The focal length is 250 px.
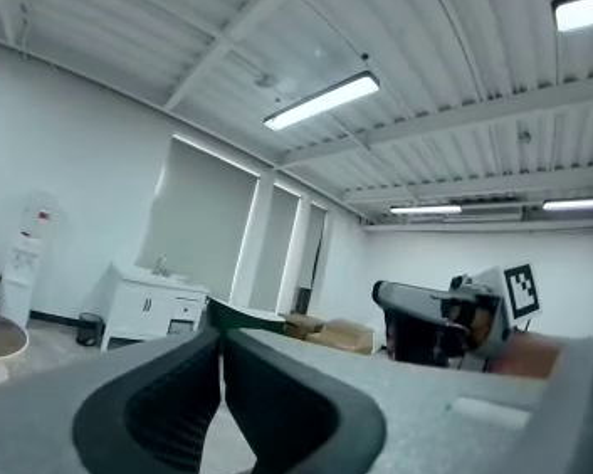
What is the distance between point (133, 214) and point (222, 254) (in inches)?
57.21

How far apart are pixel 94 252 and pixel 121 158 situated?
44.54 inches

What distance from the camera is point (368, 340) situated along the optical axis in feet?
11.342

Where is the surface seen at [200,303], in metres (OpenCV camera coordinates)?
(-1.034, 0.771, 2.687)

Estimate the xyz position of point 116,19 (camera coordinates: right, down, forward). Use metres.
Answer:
(-1.414, -1.877, 1.316)

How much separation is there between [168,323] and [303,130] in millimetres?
2787

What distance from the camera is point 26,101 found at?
139.7 cm

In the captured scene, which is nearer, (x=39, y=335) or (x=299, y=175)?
(x=39, y=335)

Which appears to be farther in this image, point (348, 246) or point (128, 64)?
point (348, 246)

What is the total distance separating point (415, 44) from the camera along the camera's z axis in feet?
5.302

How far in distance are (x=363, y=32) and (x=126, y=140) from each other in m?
2.634

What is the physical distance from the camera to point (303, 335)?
3628 mm

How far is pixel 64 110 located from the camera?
173.6 cm

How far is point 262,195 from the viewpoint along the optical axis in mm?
4034

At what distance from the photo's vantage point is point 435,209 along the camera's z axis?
13.930ft

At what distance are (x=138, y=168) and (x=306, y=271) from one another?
3562 millimetres

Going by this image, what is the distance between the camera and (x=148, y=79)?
2.182 m

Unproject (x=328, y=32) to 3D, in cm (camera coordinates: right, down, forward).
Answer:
(33.4, -150.7, 161.3)

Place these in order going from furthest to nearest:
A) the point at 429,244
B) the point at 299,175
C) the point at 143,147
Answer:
the point at 429,244 → the point at 299,175 → the point at 143,147

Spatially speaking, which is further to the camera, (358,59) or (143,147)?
(143,147)

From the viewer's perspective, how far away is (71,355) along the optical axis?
4.997ft

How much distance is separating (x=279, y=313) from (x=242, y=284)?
934 millimetres

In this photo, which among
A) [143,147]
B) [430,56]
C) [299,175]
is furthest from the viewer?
[299,175]
